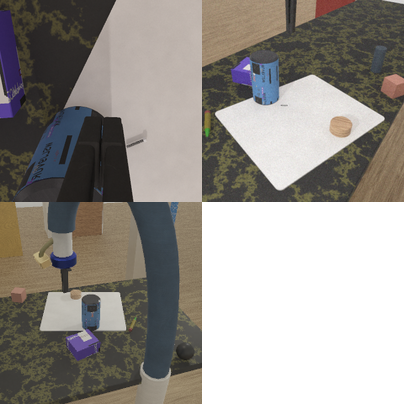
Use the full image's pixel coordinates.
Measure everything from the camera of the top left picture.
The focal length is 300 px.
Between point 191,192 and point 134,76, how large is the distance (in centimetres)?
14.6

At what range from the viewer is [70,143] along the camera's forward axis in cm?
22.1

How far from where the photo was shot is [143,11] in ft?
0.85

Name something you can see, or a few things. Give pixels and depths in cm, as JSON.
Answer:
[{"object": "can", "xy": [51, 174], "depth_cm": 18.6}, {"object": "bolt", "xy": [137, 142], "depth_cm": 30.1}]

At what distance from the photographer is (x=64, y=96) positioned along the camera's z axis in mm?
293

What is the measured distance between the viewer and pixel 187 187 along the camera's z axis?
1.060 ft

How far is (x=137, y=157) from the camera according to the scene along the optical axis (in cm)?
31.1

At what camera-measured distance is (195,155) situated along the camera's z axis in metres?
0.31

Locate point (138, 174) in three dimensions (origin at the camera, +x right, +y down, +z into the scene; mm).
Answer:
(39, 77, 319)

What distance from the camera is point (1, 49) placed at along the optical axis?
0.785 ft

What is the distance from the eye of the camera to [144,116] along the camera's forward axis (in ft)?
0.97

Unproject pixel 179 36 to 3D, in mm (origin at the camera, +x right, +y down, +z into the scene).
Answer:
(70, -58, 265)
